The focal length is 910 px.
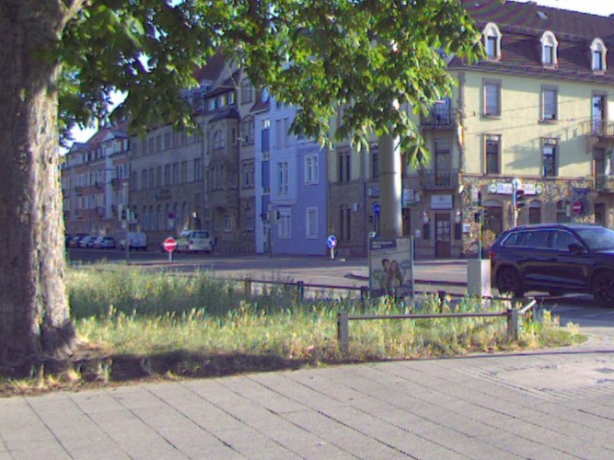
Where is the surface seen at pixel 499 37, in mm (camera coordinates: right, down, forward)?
(12391, -11924, 57012)

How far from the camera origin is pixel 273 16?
12.4 meters

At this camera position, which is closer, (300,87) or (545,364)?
(545,364)

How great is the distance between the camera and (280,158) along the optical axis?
72768mm

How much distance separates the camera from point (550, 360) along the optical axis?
848cm

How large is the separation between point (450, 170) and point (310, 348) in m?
47.2

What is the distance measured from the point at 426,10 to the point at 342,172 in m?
54.1

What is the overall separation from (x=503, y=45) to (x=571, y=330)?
4845 centimetres

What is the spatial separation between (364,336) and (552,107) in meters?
51.6

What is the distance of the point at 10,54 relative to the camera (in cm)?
802

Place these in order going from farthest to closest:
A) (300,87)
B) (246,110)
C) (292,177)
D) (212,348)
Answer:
(246,110)
(292,177)
(300,87)
(212,348)

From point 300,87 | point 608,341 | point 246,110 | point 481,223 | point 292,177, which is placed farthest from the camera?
point 246,110

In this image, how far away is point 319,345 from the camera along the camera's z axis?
8.99m

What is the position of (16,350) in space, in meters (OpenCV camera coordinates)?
(-2.37, 0.97, 7.99)

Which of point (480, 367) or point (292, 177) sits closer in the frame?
point (480, 367)

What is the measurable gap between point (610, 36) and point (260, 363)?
5939cm

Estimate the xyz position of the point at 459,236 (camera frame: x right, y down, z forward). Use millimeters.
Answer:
(9414, 400, 54855)

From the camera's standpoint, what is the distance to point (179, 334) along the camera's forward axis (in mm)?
9115

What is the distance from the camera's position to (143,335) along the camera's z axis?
9.07m

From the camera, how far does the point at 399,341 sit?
9.19 meters

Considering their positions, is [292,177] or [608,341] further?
[292,177]

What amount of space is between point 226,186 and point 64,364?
74050mm

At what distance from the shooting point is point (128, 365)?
26.8 ft
